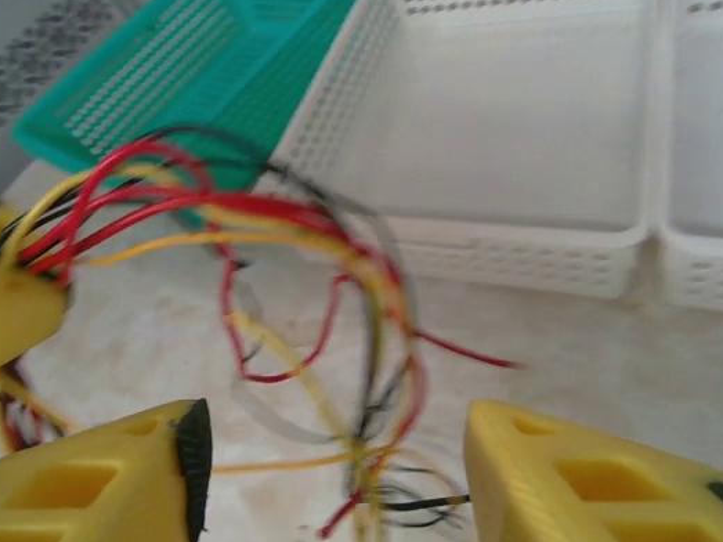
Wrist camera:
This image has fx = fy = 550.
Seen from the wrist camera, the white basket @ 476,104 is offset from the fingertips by 5.1 inches to the right.
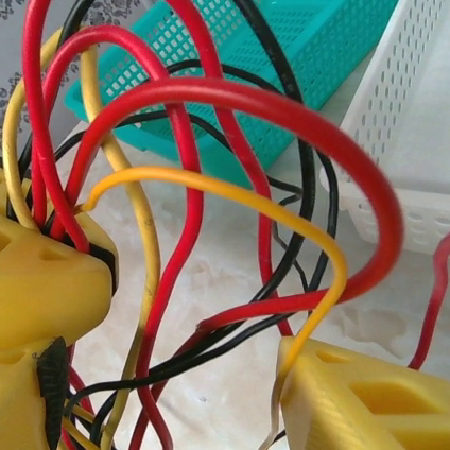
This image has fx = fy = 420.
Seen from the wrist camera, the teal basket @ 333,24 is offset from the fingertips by 5.5 inches to the right.
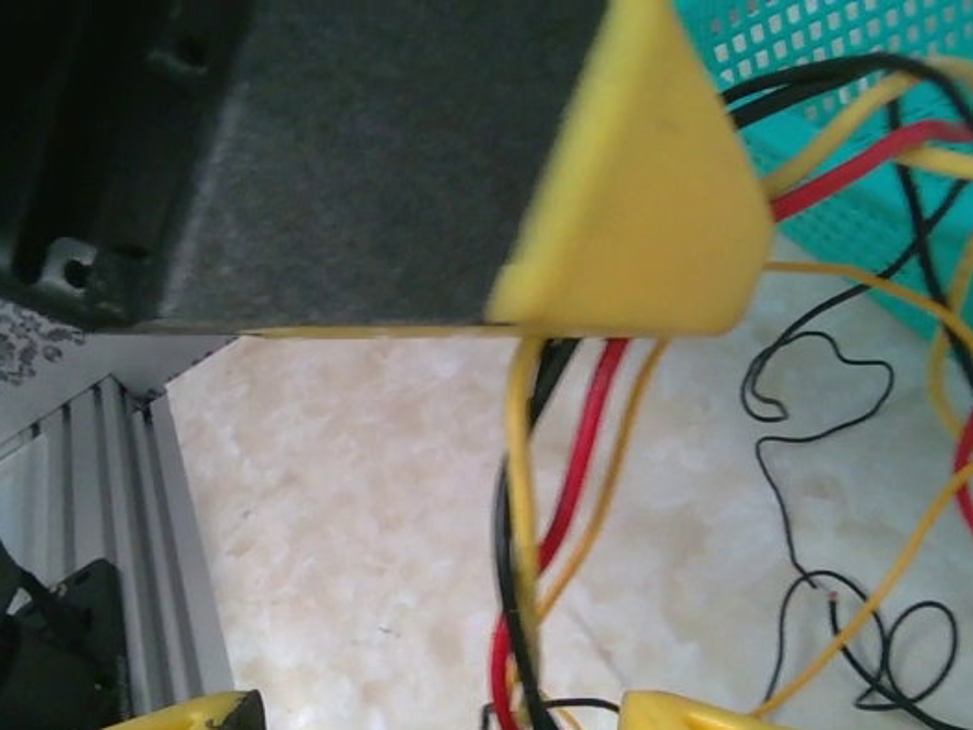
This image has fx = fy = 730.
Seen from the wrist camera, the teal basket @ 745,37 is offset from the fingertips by 6.7 inches to the right.
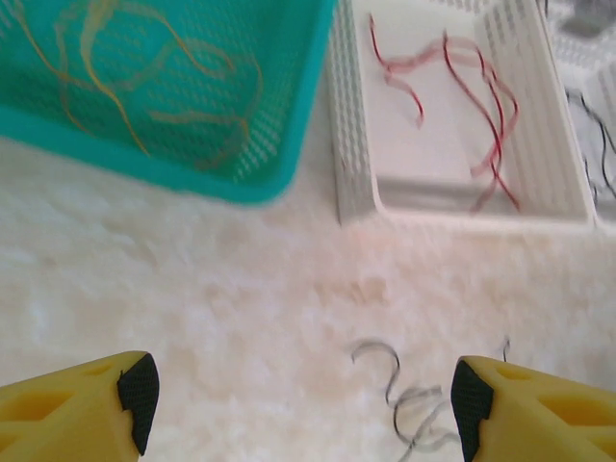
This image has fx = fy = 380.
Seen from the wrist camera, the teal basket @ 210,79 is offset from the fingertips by 3.5 inches to the left.
